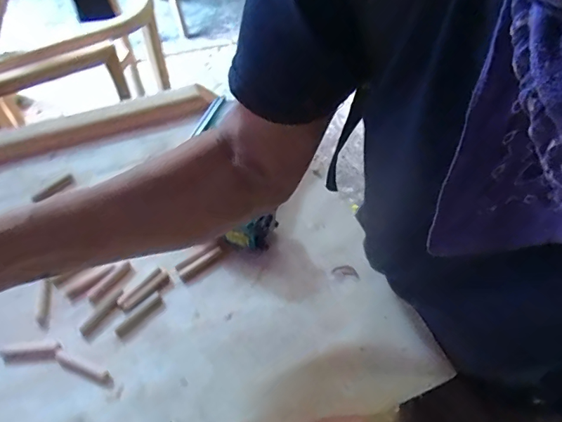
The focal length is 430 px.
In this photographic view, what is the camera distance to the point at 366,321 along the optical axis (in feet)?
1.559

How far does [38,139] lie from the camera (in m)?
0.594

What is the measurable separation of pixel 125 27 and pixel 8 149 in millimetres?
618

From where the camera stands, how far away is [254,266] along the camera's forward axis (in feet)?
1.668

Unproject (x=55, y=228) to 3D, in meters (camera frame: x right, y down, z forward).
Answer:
(-0.173, 0.014, 0.323)

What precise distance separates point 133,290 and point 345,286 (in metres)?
0.242

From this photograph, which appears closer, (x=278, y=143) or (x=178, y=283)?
(x=278, y=143)

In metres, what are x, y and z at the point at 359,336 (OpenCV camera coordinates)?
(0.085, 0.137, 0.465)

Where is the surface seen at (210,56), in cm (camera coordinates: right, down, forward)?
(-33.7, -73.6, 202.8)

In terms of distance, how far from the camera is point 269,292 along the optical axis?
0.488 metres

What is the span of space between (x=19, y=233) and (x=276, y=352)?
270mm

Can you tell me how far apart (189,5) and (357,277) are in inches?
85.91

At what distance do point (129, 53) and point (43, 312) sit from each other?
4.480 feet

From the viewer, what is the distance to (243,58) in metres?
0.308

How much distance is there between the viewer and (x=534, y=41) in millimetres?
142

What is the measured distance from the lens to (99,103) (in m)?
1.775

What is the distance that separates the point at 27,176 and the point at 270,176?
400mm

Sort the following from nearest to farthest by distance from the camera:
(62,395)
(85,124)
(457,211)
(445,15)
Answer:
1. (445,15)
2. (457,211)
3. (62,395)
4. (85,124)

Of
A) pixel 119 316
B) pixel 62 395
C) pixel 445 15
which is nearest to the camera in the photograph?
pixel 445 15

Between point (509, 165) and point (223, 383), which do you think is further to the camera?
point (223, 383)

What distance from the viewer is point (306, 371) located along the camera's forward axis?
44.1 cm

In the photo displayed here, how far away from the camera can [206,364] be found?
1.438 feet

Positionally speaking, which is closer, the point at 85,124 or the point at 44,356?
the point at 44,356
